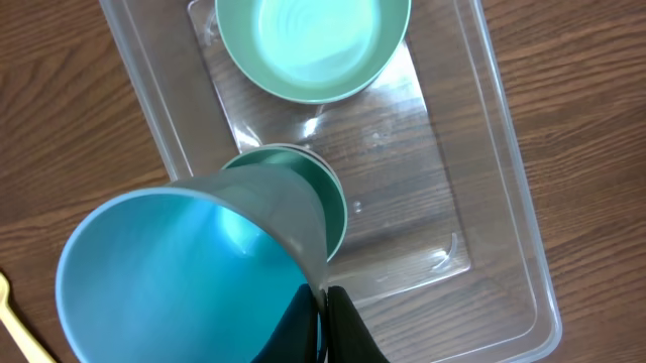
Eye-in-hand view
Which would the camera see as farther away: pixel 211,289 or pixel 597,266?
Out of pixel 211,289 and pixel 597,266, the one further from the camera is pixel 597,266.
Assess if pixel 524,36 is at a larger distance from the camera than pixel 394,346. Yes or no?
no
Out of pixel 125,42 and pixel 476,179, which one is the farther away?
Of the two, pixel 125,42 and pixel 476,179, the farther is pixel 476,179.
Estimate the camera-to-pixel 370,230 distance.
The distance from the camera to pixel 370,230 is 0.287 m.
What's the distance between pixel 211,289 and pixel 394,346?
Pixel 394,346 lies at a distance from pixel 211,289 of about 0.226 m.
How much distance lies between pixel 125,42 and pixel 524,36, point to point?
The direct distance between pixel 125,42 and pixel 524,36 works out to 0.281 m.
